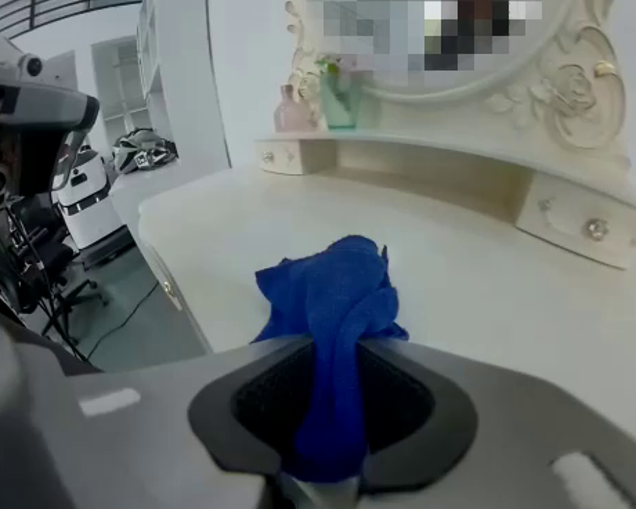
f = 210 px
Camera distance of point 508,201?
about 23.1 centimetres

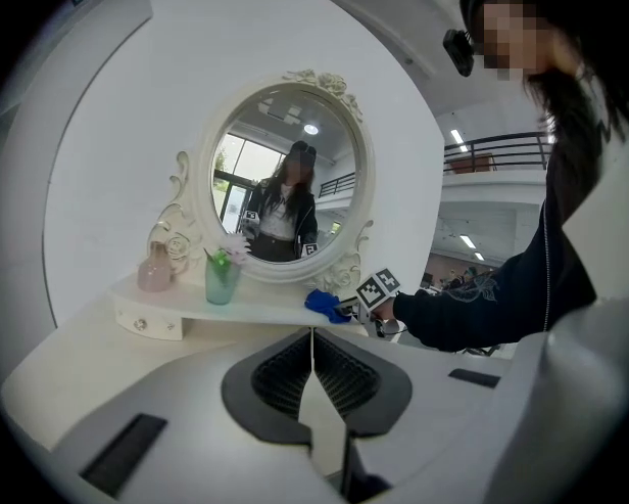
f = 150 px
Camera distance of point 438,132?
about 71.5 centimetres

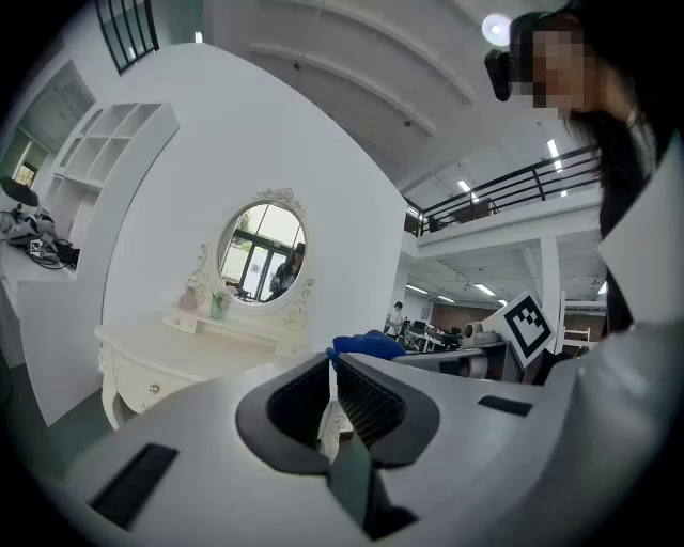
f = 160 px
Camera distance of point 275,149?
about 80.9 centimetres

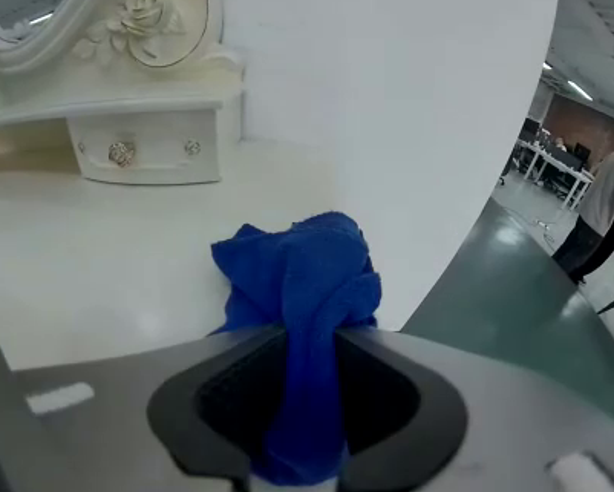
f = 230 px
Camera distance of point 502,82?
about 26.0 centimetres

